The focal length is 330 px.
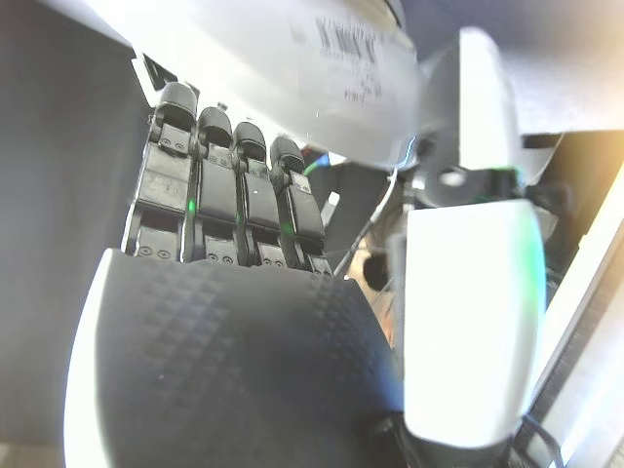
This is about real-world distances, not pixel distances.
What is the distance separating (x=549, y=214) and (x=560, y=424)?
0.88 m

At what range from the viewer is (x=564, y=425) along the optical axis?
1.223 feet

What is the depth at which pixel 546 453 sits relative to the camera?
1.244ft

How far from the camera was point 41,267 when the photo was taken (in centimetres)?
59.0

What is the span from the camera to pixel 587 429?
35.5cm

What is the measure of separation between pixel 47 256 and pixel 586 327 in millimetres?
871

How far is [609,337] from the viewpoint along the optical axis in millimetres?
367

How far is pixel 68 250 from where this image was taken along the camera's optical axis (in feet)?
2.00

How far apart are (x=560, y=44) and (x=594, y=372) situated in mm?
370

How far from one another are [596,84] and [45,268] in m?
0.81

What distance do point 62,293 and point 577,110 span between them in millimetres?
808

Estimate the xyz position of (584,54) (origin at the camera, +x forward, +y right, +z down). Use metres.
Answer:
(0.174, 0.148, -0.115)

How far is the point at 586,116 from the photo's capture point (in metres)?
0.23

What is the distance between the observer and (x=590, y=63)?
179 millimetres

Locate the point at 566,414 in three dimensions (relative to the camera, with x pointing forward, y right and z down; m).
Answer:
(0.374, 0.292, 0.188)

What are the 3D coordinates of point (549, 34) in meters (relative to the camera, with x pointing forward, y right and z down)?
(0.171, 0.125, -0.123)

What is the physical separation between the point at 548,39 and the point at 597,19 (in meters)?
0.03

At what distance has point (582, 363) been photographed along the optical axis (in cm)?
37.9
